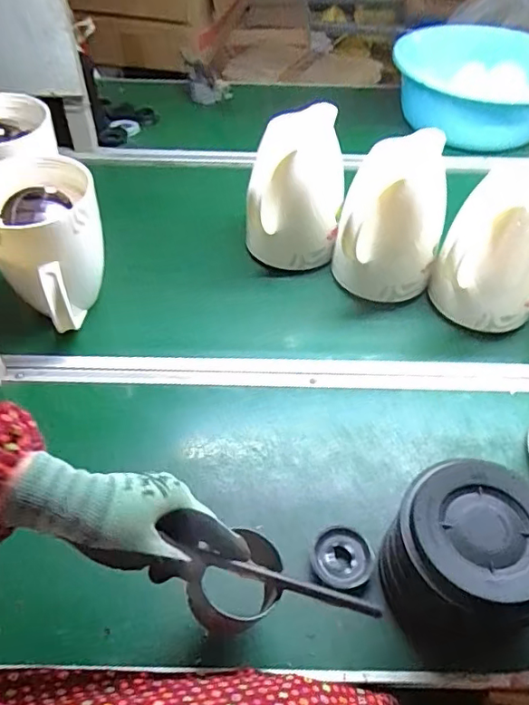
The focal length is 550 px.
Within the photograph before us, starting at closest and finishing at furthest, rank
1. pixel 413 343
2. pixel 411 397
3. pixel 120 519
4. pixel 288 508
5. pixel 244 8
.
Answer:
pixel 120 519, pixel 288 508, pixel 411 397, pixel 413 343, pixel 244 8

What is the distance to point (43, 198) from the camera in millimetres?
682

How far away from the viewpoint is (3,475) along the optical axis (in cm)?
38.5

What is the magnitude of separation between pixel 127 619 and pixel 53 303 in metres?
0.396

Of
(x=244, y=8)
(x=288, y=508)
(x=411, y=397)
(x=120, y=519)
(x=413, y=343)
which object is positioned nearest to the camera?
(x=120, y=519)

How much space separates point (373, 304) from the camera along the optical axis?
0.843 meters

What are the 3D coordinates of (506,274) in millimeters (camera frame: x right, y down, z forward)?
(332, -107, 753)

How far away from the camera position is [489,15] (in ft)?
5.231

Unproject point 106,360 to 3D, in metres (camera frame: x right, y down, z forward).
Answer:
(-0.212, 0.010, 0.739)

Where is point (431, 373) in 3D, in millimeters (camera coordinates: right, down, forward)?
(232, 30, 764)

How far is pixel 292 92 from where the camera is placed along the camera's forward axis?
45.71 inches

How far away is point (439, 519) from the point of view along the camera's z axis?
19.74 inches

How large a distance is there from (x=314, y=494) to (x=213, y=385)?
20.3 centimetres

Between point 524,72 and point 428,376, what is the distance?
2.900 feet

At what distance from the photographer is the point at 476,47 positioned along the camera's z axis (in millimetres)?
1194

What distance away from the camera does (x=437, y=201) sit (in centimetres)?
81.3

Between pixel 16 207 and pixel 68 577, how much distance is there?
43.5 cm

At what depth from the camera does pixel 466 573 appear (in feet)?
1.544

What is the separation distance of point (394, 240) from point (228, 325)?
265 mm

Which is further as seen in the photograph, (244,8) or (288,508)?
(244,8)

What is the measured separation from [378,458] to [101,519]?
0.378 meters

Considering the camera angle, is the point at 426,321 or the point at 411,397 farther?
the point at 426,321

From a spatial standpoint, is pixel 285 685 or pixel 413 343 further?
pixel 413 343
